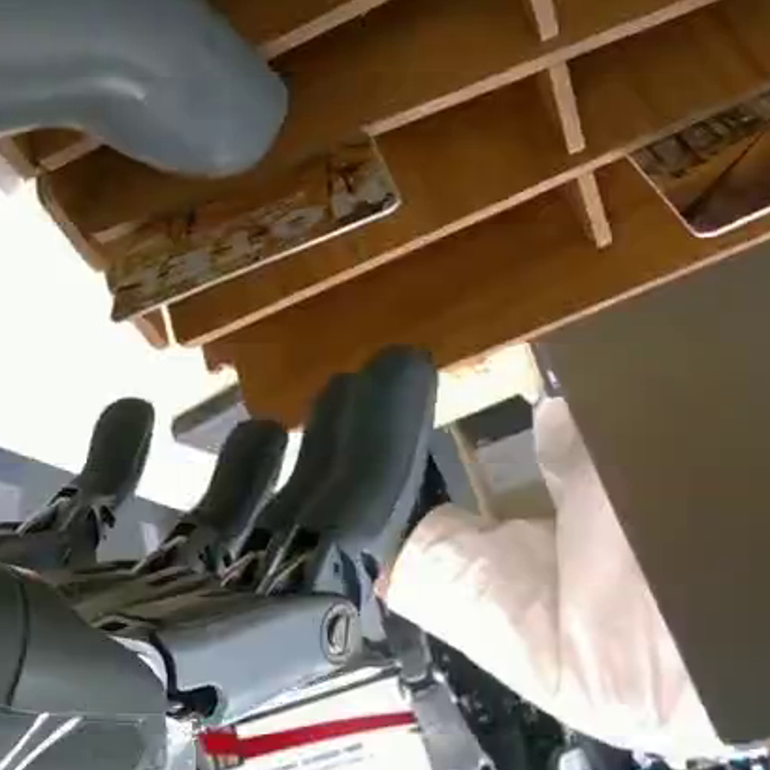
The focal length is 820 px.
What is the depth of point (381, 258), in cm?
18.1
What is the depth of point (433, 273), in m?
0.21
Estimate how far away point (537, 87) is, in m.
0.18
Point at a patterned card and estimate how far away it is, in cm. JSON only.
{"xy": [247, 232], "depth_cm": 15.5}
